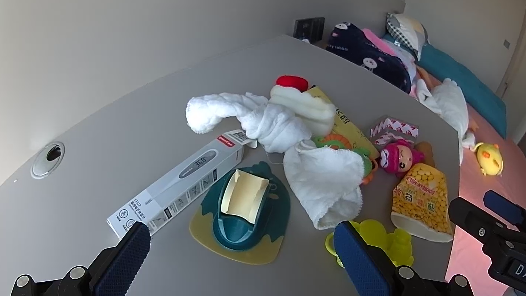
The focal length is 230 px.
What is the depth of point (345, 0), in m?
0.618
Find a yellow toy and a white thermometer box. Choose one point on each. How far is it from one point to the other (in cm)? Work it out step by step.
Yellow toy: at (396, 243), depth ≈ 16.0 cm
White thermometer box: at (165, 198), depth ≈ 17.4 cm
Gap in the image plane ≈ 20.3 cm
Depth gap = 17.4 − 16.0 = 1.4 cm
Straight-line distance = √(gap in the image plane² + depth gap²) = √(20.3² + 1.4²) = 20.3 cm
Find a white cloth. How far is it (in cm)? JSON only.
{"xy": [325, 178], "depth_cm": 19.3}
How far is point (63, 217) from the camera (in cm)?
17.7
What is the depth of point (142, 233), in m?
0.097
